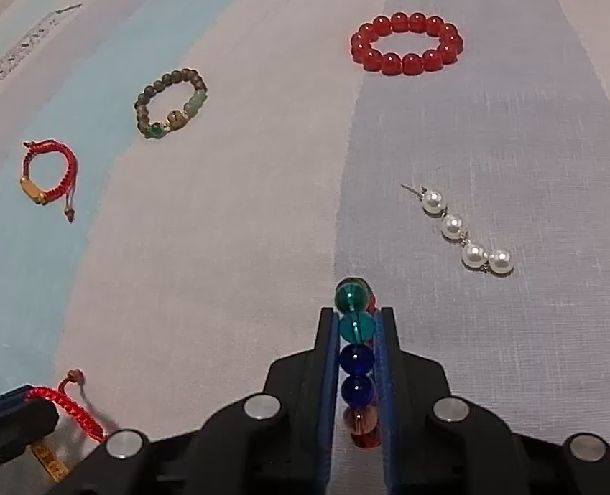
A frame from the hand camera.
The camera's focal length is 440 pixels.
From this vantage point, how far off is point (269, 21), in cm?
32.8 centimetres.
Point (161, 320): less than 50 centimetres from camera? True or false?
True.
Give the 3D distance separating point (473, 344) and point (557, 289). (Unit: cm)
4.4 centimetres.
